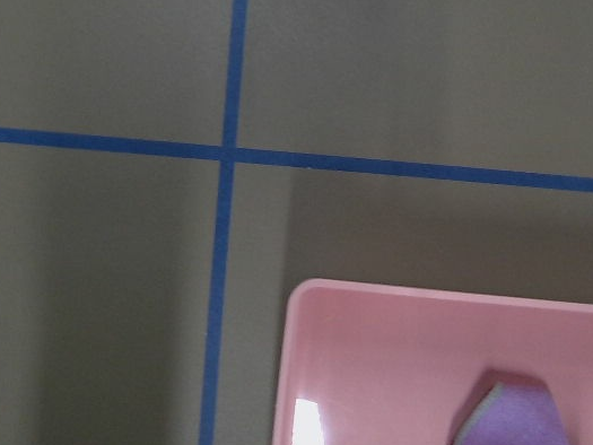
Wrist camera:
<question>What is the depth value of the spot at column 12, row 198 (cm)?</question>
<answer>about 35.3 cm</answer>
<question>So how far is the spot at column 582, row 145 from the spot at column 12, row 198 (cm)?</question>
<answer>about 39.9 cm</answer>
<question>How far is the spot at column 351, row 67 to the spot at column 63, row 224 (cm)?</question>
<answer>about 22.6 cm</answer>
<question>Range to the spot at column 75, row 279 (cm)?</question>
<answer>about 35.4 cm</answer>
<question>Need depth of the spot at column 351, row 67 from the camera. Report lengths in cm.</question>
<answer>about 36.6 cm</answer>
<question>What depth does the camera see the spot at column 261, row 354 at (cm)?</question>
<answer>about 36.1 cm</answer>
<question>Need depth of the spot at column 141, row 129 from the camera. Report lengths in cm.</question>
<answer>about 35.8 cm</answer>
